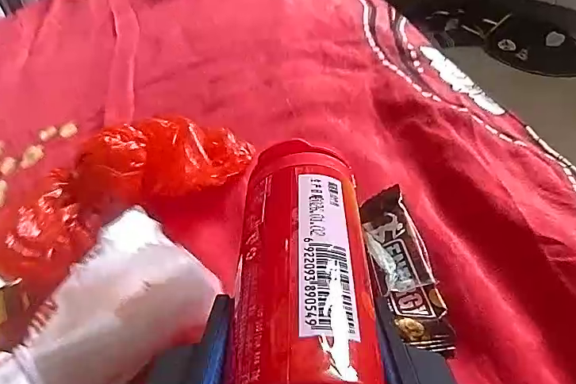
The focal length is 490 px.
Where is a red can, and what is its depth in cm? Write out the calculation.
Position in the image: (297, 297)
Edges: (236, 294), (374, 309)
Span in the image = √((374 − 236)² + (309 − 294)²) = 139 px
Physical span ≈ 3.0 cm
Depth = focal length × physical span ÷ span in the image = 490 × 3.0 ÷ 139 = 10.6 cm
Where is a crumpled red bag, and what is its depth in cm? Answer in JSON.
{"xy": [147, 162], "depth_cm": 22.0}
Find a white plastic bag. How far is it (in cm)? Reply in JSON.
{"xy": [83, 313], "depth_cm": 16.8}
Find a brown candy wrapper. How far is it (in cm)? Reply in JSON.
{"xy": [405, 274], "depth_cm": 18.6}
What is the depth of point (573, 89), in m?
1.120
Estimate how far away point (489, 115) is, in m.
0.267
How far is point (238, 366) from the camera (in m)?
0.090
